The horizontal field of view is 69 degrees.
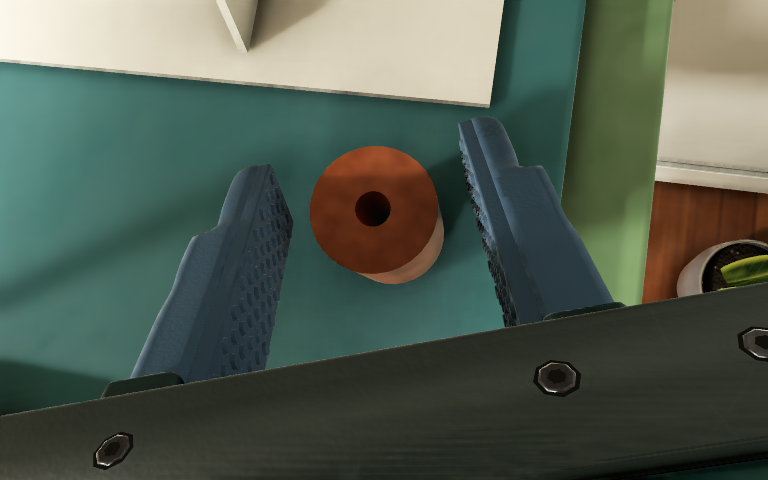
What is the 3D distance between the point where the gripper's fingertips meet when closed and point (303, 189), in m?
0.040

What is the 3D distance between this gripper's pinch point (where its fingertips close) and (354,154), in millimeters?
12

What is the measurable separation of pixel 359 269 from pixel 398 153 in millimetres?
30

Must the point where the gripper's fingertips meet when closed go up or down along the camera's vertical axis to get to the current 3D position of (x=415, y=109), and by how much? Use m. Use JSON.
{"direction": "up", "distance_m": 0.025}

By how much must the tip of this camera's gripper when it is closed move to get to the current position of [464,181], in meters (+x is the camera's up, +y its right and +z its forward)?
(0.001, 0.029, 0.025)

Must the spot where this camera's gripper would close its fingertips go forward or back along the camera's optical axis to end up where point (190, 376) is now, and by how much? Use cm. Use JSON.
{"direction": "back", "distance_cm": 6.1}

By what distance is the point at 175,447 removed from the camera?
6.3cm

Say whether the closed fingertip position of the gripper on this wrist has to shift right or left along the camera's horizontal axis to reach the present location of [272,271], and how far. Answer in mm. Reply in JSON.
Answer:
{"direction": "left", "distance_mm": 23}

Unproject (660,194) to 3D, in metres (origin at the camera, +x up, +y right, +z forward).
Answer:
(0.085, 0.514, 1.046)

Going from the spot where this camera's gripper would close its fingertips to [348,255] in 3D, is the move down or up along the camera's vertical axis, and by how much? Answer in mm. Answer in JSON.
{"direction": "down", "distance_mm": 21}

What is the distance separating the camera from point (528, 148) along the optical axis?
0.575ft

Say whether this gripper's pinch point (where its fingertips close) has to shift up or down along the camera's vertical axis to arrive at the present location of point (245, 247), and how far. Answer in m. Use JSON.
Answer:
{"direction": "down", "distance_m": 0.019}

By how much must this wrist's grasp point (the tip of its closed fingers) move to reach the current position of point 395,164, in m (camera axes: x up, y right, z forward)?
(0.001, 0.006, -0.012)

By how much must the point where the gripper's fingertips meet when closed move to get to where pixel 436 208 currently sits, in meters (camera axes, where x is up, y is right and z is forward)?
(-0.010, 0.016, -0.015)

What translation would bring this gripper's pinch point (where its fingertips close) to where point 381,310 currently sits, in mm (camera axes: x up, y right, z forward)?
(-40, 3, 23)

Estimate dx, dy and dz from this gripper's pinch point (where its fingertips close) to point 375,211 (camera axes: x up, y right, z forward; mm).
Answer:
(-10, 1, 9)

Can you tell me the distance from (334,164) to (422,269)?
4.3 cm

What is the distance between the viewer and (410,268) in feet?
0.482

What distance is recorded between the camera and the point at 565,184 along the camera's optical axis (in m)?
0.184

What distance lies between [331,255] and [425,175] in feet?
0.099
